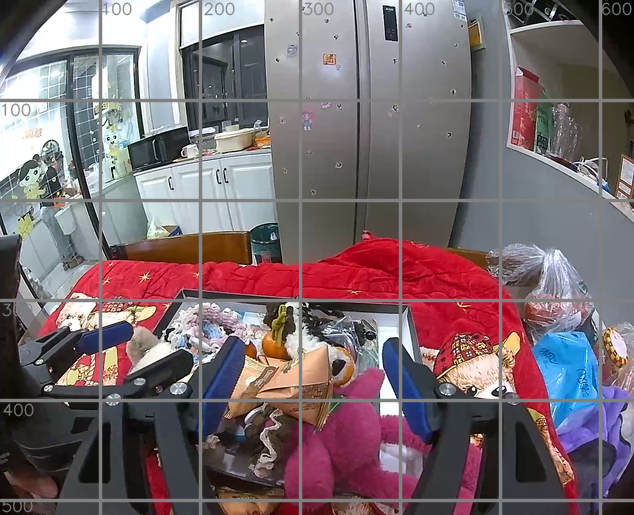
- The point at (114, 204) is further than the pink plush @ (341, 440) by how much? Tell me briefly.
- About 1368mm.
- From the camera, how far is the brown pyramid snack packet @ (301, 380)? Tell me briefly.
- 132mm.
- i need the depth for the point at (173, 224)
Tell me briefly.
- The depth is 1751mm.
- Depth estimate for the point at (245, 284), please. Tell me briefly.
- Around 372mm.
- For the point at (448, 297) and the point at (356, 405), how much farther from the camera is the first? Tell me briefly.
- 153mm.
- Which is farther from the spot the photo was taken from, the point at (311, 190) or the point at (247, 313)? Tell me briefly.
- I think the point at (311, 190).
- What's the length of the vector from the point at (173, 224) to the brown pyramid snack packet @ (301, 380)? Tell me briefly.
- I get 2036mm.
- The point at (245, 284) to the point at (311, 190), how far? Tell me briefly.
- Around 821mm.
